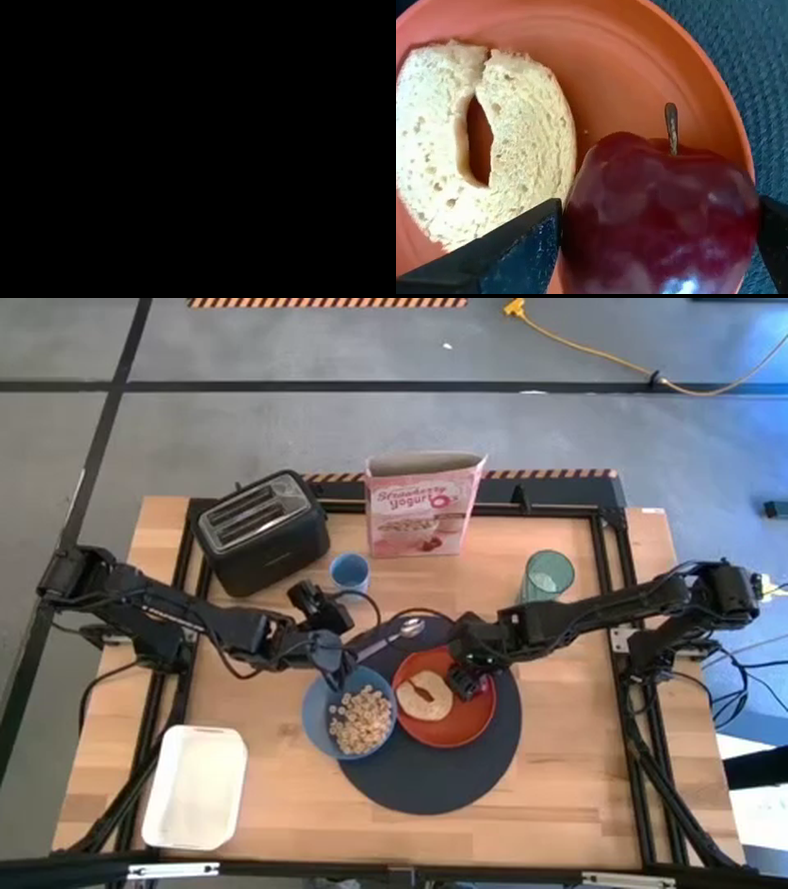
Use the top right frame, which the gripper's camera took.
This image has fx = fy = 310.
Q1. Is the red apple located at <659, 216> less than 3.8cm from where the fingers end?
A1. yep

